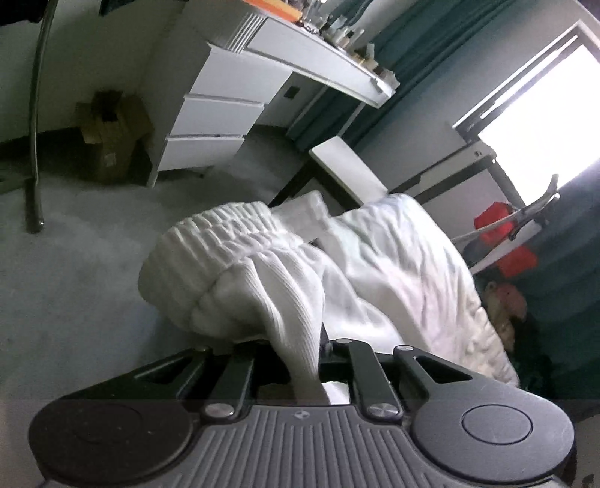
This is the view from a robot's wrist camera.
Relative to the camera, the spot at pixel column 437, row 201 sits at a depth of 154.0 cm.
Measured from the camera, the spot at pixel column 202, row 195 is 116.7 cm away.
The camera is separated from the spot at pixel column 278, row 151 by 172.4 cm.
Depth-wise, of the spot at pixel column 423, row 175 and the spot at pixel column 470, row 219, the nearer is the spot at pixel column 423, row 175.
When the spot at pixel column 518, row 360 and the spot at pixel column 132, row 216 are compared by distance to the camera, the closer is the spot at pixel column 132, row 216.
